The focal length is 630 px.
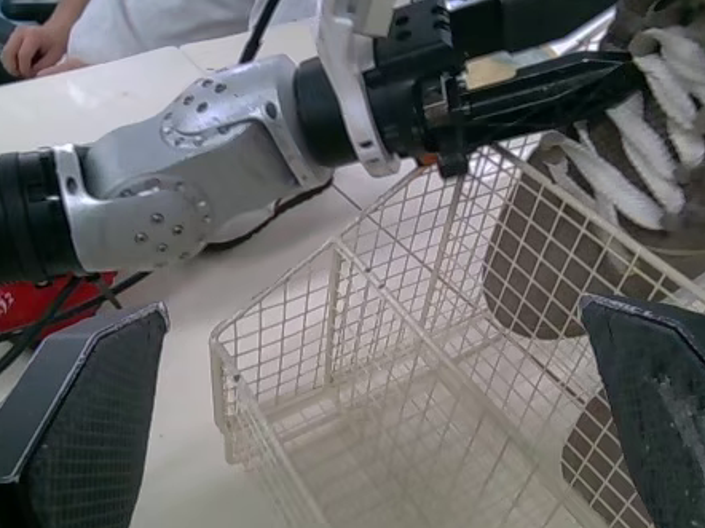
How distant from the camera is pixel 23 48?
98.9 centimetres

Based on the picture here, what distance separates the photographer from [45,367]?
2.79 inches

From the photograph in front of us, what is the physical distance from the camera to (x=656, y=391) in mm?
80

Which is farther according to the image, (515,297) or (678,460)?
(515,297)

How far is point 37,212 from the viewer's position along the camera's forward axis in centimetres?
25.1

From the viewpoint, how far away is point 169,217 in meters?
0.264

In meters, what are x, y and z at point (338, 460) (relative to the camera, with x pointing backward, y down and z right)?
(-0.364, 0.116, -0.008)

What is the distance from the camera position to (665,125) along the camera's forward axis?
217mm

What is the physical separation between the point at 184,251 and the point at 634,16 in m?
0.198

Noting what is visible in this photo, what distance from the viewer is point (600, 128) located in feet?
0.769

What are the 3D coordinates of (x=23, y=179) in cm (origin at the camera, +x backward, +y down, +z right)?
(-25.2, -3.4, -13.4)

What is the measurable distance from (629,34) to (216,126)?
15.7cm

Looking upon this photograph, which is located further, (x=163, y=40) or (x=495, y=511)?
(x=163, y=40)

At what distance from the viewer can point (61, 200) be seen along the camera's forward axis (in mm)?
254

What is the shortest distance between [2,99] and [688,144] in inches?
24.77

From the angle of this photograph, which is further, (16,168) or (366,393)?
(366,393)

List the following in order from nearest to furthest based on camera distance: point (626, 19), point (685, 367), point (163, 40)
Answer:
point (685, 367)
point (626, 19)
point (163, 40)

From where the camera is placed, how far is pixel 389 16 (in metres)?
0.219

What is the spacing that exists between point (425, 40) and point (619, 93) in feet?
0.236

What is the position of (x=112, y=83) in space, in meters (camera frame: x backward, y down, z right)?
(-0.660, -0.190, -0.254)

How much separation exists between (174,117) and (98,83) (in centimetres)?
45.6

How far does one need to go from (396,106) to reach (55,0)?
99.7cm

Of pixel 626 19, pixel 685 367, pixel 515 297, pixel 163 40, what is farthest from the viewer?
pixel 163 40
